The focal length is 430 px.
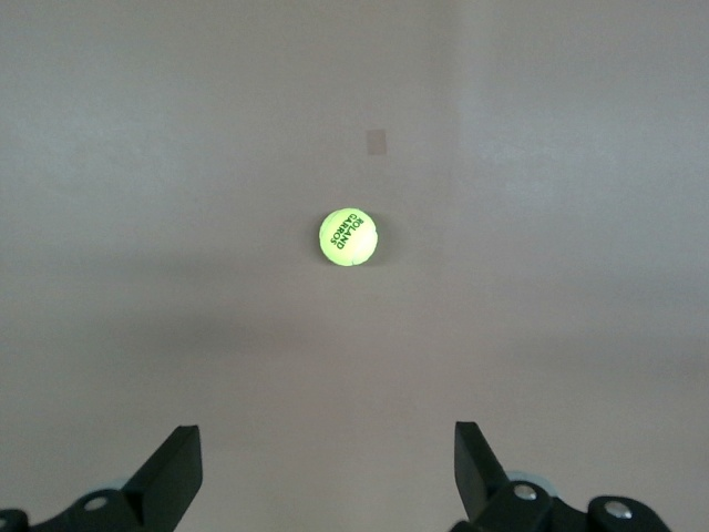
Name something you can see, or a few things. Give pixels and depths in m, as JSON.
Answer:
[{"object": "tennis ball", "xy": [349, 238], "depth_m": 0.484}]

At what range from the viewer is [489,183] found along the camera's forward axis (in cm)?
53.3

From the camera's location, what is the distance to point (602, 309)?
55.6 cm

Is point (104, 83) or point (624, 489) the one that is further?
point (624, 489)

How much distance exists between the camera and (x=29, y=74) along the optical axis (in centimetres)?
51.6

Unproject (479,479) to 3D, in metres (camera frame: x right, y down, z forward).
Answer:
(0.033, 0.057, 0.118)

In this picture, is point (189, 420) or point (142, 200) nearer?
point (142, 200)

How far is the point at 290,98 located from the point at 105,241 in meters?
0.298

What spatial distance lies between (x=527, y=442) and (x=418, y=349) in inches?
7.98

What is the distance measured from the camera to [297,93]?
0.518m

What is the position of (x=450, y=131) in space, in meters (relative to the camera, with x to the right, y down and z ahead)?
(0.113, -0.171, 0.524)

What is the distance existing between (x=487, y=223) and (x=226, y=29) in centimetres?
39.4

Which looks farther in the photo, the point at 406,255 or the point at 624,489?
the point at 624,489

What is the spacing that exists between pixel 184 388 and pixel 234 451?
0.112 metres

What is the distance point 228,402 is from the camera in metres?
0.579

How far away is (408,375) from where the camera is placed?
57.1cm

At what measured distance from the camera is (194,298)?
21.95 inches

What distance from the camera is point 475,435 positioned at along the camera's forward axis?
13.5cm
